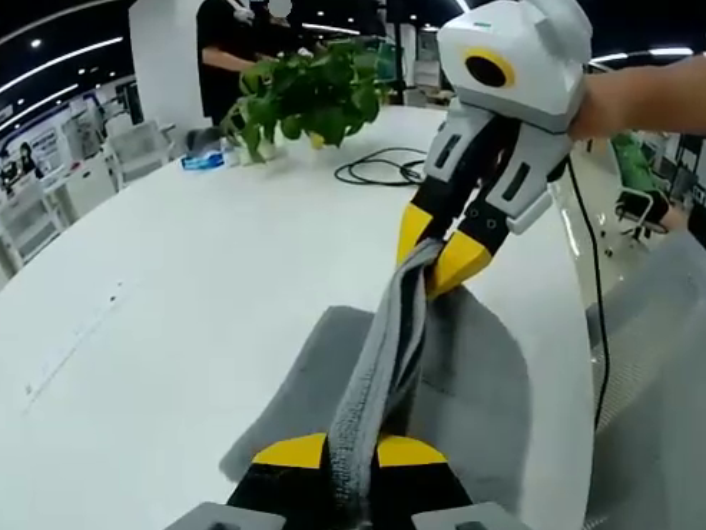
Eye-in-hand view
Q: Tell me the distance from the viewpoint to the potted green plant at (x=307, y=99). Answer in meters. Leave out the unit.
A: 0.566
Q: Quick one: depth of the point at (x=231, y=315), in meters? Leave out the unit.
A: 0.311
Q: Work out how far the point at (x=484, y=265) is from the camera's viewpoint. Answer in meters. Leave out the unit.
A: 0.155
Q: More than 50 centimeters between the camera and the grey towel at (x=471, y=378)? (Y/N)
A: N
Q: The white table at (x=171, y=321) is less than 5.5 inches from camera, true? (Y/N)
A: N
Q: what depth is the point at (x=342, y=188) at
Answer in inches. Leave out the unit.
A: 22.3
